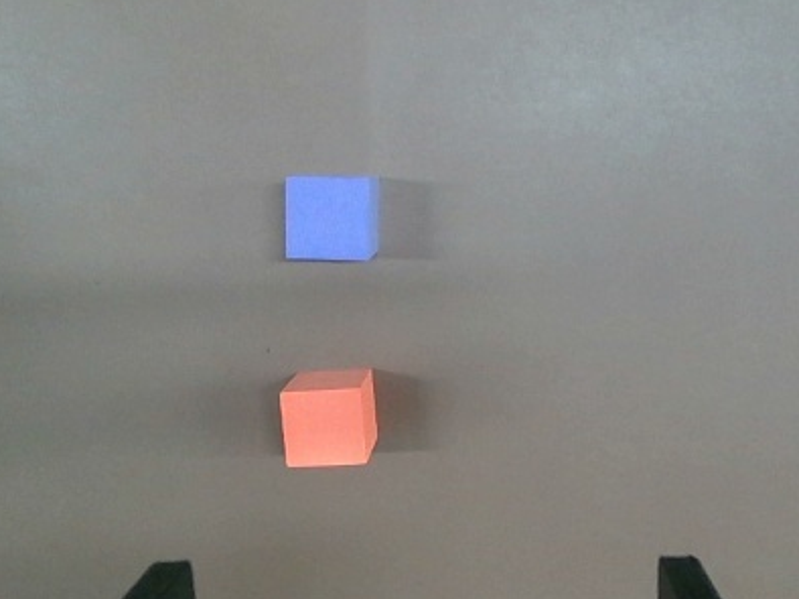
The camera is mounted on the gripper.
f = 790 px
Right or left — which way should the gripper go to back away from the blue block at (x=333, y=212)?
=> right
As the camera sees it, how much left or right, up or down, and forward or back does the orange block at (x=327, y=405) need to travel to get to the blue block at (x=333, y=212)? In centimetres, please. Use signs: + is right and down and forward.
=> (1.1, -14.4, -3.5)
